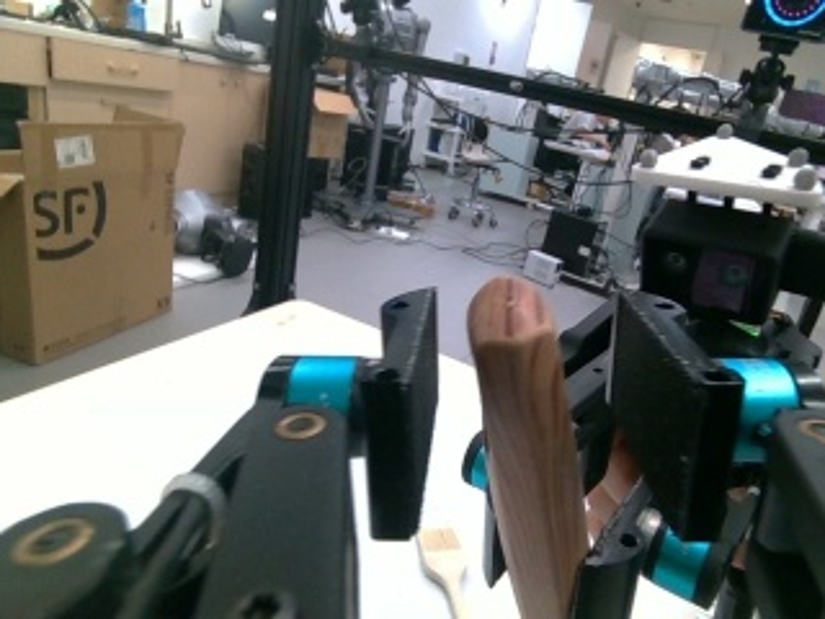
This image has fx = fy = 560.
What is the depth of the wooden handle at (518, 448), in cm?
9.5
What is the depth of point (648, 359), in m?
0.091
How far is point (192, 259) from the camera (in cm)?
234.0
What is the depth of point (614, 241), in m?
3.253
